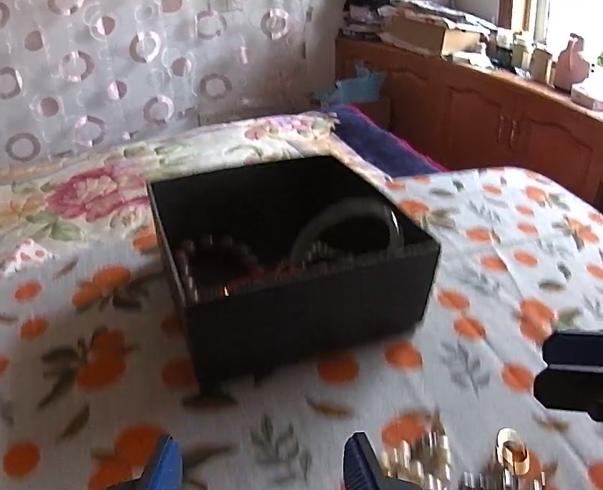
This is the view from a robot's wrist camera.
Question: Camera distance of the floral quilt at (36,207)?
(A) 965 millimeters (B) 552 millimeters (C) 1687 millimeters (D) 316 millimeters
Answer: (A) 965 millimeters

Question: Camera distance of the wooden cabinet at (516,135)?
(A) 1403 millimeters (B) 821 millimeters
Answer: (A) 1403 millimeters

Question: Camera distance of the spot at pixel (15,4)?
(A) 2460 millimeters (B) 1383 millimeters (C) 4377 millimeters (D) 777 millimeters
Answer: (B) 1383 millimeters

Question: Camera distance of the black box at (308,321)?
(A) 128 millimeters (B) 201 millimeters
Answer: (B) 201 millimeters

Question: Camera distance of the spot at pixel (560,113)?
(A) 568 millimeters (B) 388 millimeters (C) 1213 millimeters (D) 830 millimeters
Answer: (C) 1213 millimeters

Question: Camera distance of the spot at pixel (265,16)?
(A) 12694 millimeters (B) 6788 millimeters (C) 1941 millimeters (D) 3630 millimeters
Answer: (C) 1941 millimeters

